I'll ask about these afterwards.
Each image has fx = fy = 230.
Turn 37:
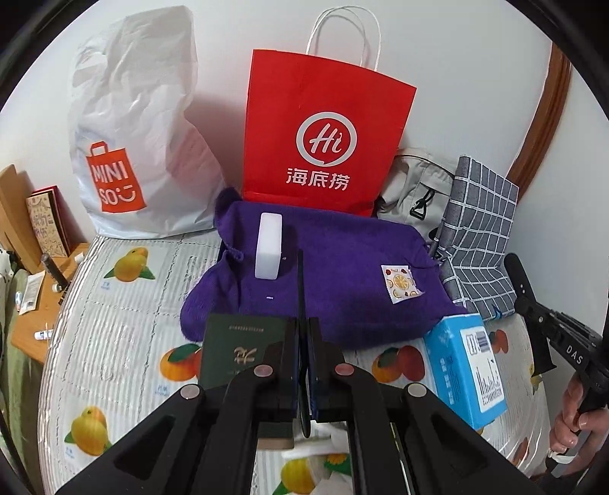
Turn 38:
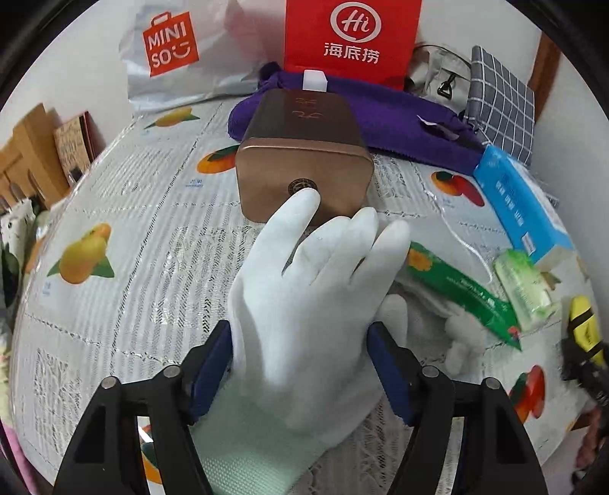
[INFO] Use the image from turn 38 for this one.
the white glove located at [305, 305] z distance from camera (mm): 106
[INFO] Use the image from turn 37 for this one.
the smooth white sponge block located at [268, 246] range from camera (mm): 279
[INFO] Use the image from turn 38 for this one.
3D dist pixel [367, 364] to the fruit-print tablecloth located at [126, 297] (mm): 152
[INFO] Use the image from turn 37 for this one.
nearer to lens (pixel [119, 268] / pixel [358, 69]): pixel [358, 69]
